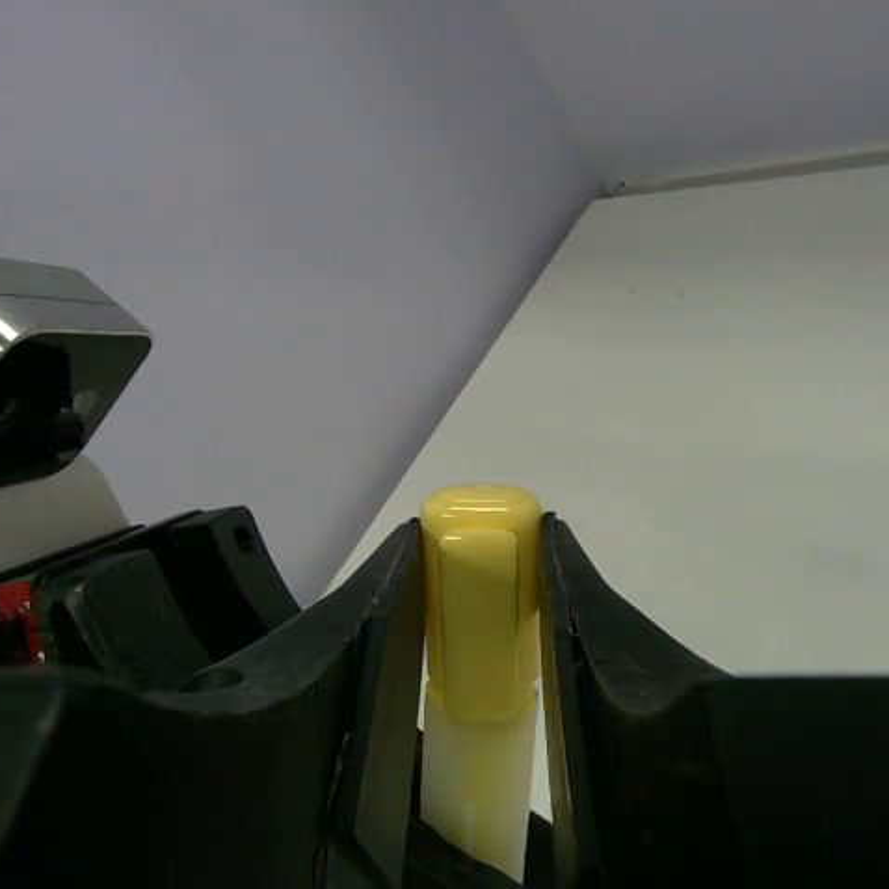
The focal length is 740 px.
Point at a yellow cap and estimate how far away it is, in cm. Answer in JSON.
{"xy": [478, 527], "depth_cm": 13.5}
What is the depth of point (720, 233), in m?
0.617
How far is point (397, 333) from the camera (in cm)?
65.9
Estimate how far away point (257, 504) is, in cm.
60.0
